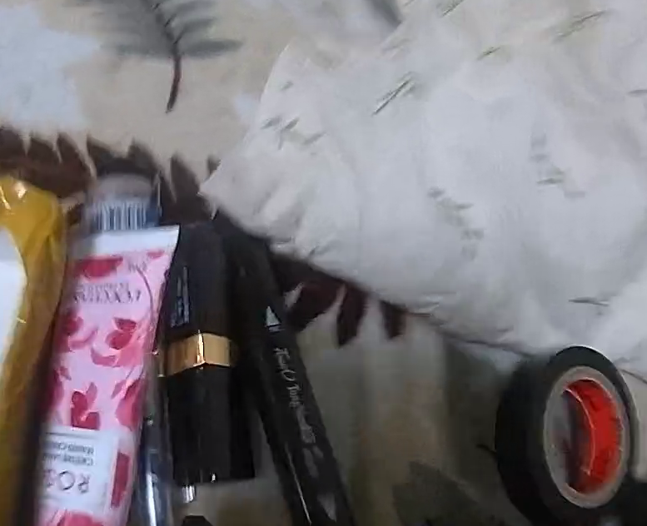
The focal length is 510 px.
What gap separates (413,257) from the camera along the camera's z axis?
6.39 inches

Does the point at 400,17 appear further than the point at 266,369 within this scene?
Yes

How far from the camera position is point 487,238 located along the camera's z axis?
166 mm

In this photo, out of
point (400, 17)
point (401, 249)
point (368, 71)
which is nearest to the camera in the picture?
point (401, 249)

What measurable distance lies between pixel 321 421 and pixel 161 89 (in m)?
0.15

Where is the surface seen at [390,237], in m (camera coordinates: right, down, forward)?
(0.021, -0.008, 0.162)

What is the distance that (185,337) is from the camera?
136 mm

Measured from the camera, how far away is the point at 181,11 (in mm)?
236

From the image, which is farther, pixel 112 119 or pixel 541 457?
pixel 112 119

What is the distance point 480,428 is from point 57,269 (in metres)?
0.14

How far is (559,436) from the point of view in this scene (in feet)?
0.54

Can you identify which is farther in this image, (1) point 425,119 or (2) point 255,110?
(2) point 255,110

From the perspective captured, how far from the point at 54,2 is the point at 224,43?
0.11 meters

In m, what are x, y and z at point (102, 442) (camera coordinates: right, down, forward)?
(-0.054, 0.041, 0.111)

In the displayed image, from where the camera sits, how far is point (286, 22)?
24.4 centimetres

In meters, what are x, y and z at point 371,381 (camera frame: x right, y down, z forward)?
(0.015, 0.037, 0.155)

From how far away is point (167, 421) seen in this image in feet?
0.41

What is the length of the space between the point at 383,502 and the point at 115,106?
0.18 m

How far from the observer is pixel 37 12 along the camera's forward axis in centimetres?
22.2

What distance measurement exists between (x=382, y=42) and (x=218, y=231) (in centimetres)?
11.6

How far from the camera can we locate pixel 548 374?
15.2 cm

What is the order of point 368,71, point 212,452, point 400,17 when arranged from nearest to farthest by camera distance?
point 212,452 < point 368,71 < point 400,17

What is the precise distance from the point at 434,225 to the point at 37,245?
0.12 meters
